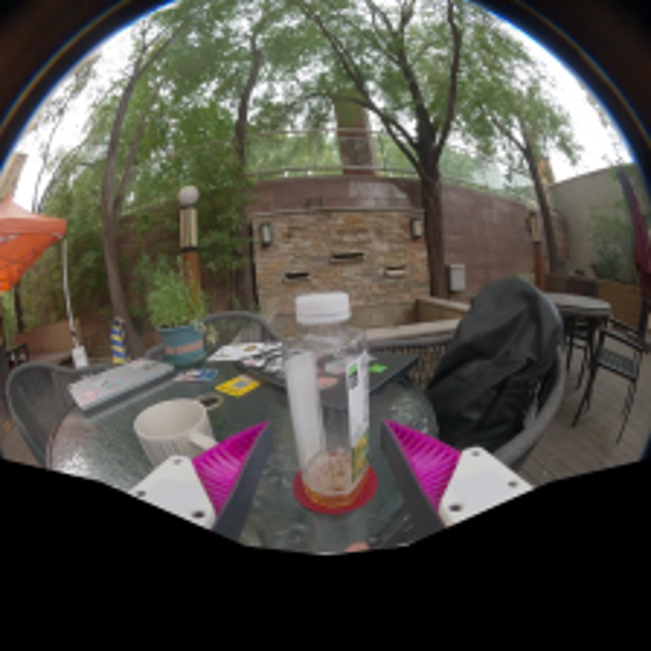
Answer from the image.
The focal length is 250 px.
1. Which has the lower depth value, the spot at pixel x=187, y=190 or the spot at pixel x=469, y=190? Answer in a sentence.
In this photo, of the spot at pixel x=187, y=190 and the spot at pixel x=469, y=190, the one closer to the camera is the spot at pixel x=187, y=190.
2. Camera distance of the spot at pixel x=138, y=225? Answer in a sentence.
The photo places the spot at pixel x=138, y=225 at a depth of 2.45 m.
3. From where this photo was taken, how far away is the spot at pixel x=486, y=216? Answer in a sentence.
From the lens, the spot at pixel x=486, y=216 is about 3.46 m away.
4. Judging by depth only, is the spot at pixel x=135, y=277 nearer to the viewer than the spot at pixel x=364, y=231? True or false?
true
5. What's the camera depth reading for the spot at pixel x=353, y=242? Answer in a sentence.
The z-distance from the camera to the spot at pixel x=353, y=242 is 3.39 m.
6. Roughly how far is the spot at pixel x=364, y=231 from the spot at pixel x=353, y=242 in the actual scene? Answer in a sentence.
Going straight from the spot at pixel x=364, y=231 to the spot at pixel x=353, y=242 covers 0.24 m.
